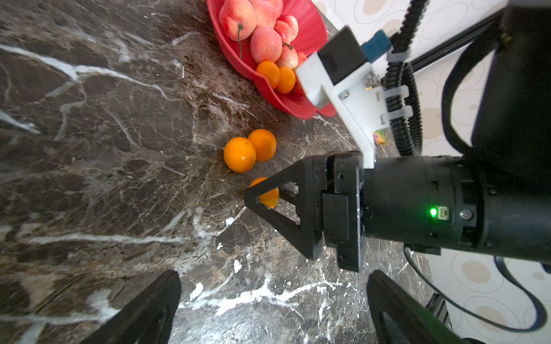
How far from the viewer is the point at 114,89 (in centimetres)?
15.0

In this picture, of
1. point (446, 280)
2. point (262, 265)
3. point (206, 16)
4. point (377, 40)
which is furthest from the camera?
point (446, 280)

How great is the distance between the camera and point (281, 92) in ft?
0.898

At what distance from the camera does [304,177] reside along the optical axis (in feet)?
0.426

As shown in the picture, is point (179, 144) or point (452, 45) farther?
point (452, 45)

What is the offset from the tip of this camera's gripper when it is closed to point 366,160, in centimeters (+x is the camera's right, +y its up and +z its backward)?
(6.2, 5.8, -3.2)

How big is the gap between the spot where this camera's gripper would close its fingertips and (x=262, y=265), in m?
0.113

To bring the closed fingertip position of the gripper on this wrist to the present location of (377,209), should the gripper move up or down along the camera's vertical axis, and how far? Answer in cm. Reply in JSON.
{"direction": "up", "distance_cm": 2.8}

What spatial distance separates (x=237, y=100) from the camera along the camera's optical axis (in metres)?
0.231

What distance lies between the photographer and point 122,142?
145 millimetres

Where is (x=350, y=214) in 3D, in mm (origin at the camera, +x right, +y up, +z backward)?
(45, -23, -111)

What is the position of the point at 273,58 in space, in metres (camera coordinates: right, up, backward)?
(0.001, 0.136, -0.247)

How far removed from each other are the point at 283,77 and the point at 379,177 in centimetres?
19.1

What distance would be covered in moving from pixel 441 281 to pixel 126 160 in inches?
34.17

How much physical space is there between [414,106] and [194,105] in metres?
0.186

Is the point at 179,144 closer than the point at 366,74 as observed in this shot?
No

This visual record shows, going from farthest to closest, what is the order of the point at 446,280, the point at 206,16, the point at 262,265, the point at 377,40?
the point at 446,280 → the point at 206,16 → the point at 262,265 → the point at 377,40

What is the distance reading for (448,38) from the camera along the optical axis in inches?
24.78

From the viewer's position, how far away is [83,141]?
0.428ft

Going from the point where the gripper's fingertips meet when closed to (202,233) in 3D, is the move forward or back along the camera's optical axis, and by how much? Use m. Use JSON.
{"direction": "forward", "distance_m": 0.073}

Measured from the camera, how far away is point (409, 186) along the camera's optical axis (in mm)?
117

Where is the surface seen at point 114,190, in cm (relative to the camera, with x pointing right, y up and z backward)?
(-11.1, -1.3, -13.6)

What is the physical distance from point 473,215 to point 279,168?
18.1cm

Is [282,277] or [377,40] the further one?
[282,277]

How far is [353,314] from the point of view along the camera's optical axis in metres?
0.283

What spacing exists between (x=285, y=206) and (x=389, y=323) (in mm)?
166

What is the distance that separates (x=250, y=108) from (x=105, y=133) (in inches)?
5.83
